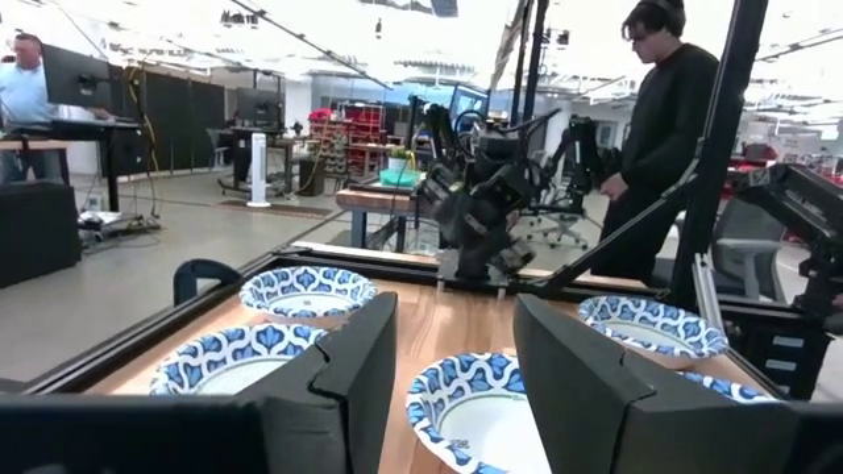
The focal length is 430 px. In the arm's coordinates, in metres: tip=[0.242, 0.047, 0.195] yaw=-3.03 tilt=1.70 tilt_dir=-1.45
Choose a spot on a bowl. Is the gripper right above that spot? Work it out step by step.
Bowl: pixel (474, 415)
Going straight down, the gripper lands: below the image
Gap right in the image ≈ 0.055 m
Gap up in the image ≈ 0.267 m
Image right, in the arm's axes = (cos(yaw), sin(yaw)) = (cos(-3.03), sin(-3.03)) = (-0.994, -0.111)
Image up, in the arm's axes = (-sin(yaw), cos(yaw)) = (0.111, -0.994)
Move = gap right × image right + gap up × image up = 0.055 × (-0.994, -0.111) + 0.267 × (0.111, -0.994) = (-0.025, -0.272) m
New position = tip + move = (0.242, 0.047) + (-0.025, -0.272) = (0.217, -0.225) m
Distance to move = √((-0.025)² + (-0.272)²) = 0.273 m
Lined up (within 0.02 m)? 0.273 ≥ 0.02, so no
